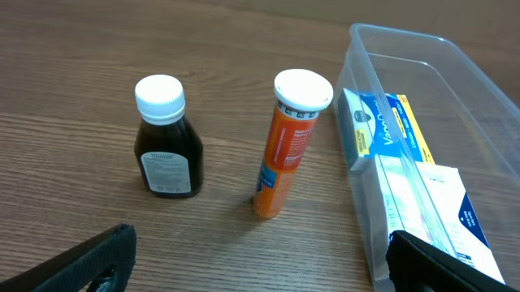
Query: How much should the hand move up or down, in its own frame, to line up with the white cap @ x=159, y=92?
(A) down: 3.0 centimeters (B) up: 3.0 centimeters
Result: B
Query: For alignment with the container @ x=304, y=90, how should the TCP move sideways and vertically in the tool frame?
(A) right: 2.4 centimeters, then down: 3.6 centimeters (B) left: 2.4 centimeters, then up: 3.6 centimeters (C) right: 2.4 centimeters, then up: 3.6 centimeters (D) left: 2.4 centimeters, then down: 3.6 centimeters
Result: C
Query: Distance of the brown bottle @ x=168, y=144 from the gripper fingertips?
(A) 31.6 centimeters (B) 19.2 centimeters (C) 7.1 centimeters (D) 11.6 centimeters
Result: D
Query: Is the white cap @ x=159, y=92 to the gripper's left or to its right?
(A) left (B) right
Result: A
Query: In gripper-forward terms, how far away is the white cap @ x=159, y=92 from the tips?
(A) 9.2 centimeters (B) 4.8 centimeters (C) 1.3 centimeters (D) 2.5 centimeters
Result: A
